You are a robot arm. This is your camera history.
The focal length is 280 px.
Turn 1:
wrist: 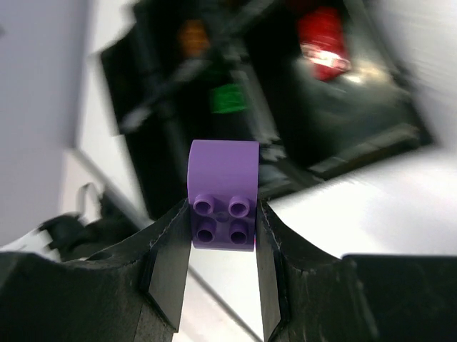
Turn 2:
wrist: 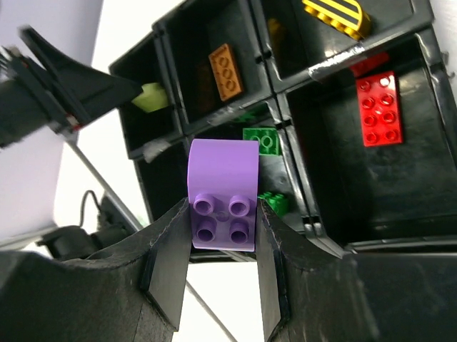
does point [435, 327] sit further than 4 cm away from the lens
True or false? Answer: false
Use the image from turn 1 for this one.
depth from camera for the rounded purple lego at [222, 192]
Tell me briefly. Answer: The rounded purple lego at [222, 192] sits about 13.2 cm away.
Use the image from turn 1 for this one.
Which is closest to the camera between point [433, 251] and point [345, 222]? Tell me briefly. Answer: It looks like point [433, 251] is nearer.
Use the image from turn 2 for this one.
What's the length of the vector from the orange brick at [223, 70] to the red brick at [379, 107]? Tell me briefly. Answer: Close to 18.9 cm.
